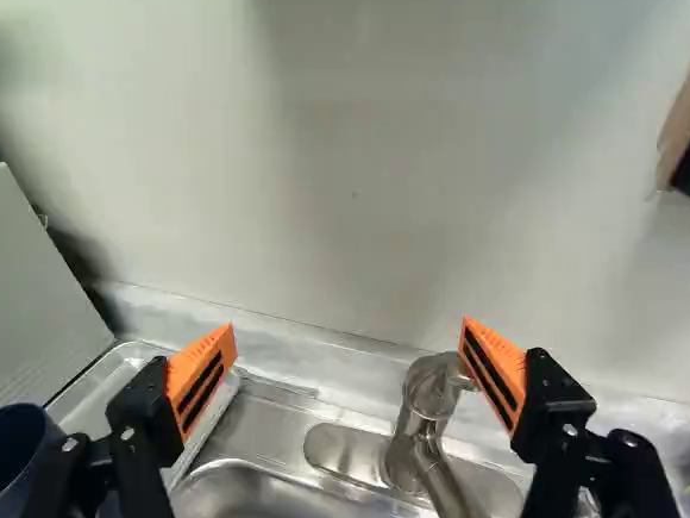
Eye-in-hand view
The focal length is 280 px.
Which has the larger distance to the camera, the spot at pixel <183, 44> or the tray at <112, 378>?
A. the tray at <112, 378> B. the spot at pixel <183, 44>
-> A
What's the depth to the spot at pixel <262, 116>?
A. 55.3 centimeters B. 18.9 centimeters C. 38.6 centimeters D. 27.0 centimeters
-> D
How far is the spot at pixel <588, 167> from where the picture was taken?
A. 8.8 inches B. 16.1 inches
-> A
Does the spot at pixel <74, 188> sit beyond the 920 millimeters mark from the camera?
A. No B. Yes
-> A
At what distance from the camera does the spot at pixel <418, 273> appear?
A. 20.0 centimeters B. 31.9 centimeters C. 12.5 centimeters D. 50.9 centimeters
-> B
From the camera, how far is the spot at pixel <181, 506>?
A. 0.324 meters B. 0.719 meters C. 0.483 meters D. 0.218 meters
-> A
